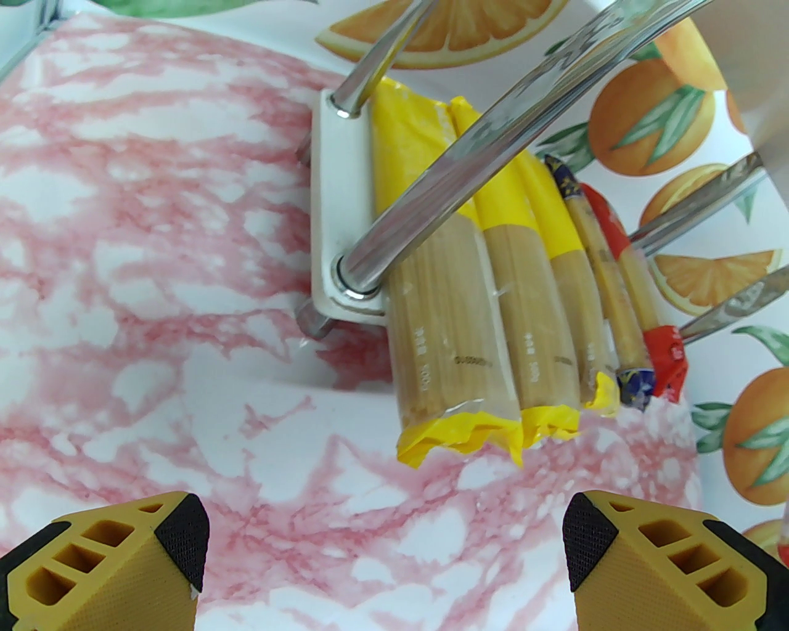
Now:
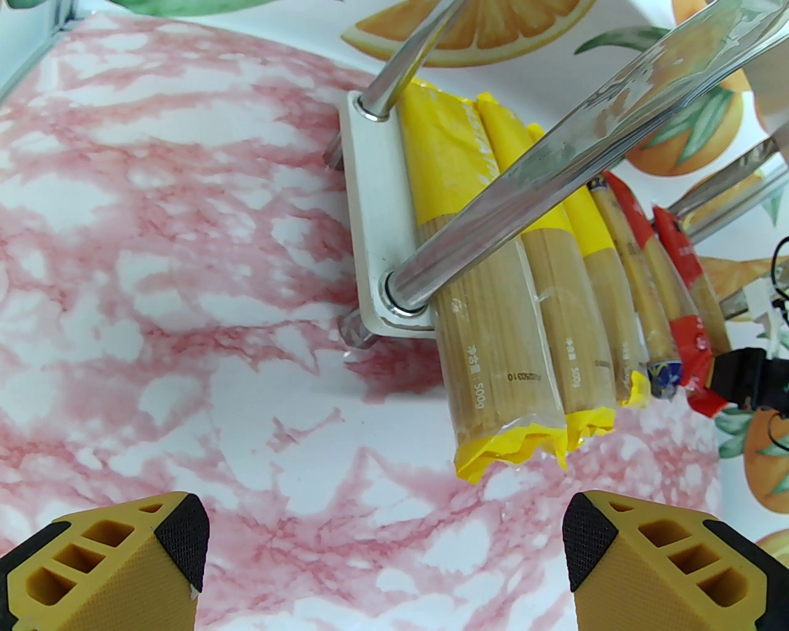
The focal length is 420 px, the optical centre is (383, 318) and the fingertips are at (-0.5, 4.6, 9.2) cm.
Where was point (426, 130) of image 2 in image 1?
[393, 125]
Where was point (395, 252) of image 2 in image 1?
[350, 237]
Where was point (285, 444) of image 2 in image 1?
[257, 431]
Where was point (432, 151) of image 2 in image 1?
[396, 144]
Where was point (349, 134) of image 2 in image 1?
[320, 128]
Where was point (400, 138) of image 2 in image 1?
[369, 133]
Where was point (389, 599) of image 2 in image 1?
[366, 589]
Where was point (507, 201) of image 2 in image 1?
[451, 171]
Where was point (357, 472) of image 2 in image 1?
[329, 460]
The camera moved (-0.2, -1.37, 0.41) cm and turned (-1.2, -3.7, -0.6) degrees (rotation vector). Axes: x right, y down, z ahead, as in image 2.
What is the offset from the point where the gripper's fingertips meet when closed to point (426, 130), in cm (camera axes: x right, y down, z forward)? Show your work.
Same point in image 1: (393, 125)
Lens distortion: too large to triangulate
Depth by eye ≈ 27.4 cm
Right of the camera ≈ 3.1 cm
Down from the camera ≈ -13.3 cm
From the fingertips = (right, down, depth) − fingertips = (3.1, -13.3, 27.4) − (-0.5, 4.6, 9.2) = (3.6, -17.9, 18.2) cm
If I closed now, would that point be between the fingertips? no
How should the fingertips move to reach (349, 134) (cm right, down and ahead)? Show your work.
Same point in image 1: (320, 128)
Lens distortion: too large to triangulate
Depth by eye ≈ 26.9 cm
Right of the camera ≈ -2.3 cm
Down from the camera ≈ -12.8 cm
From the fingertips = (right, down, depth) − fingertips = (-2.3, -12.8, 26.9) − (-0.5, 4.6, 9.2) = (-1.8, -17.4, 17.7) cm
If I closed now, would that point be between the fingertips? no
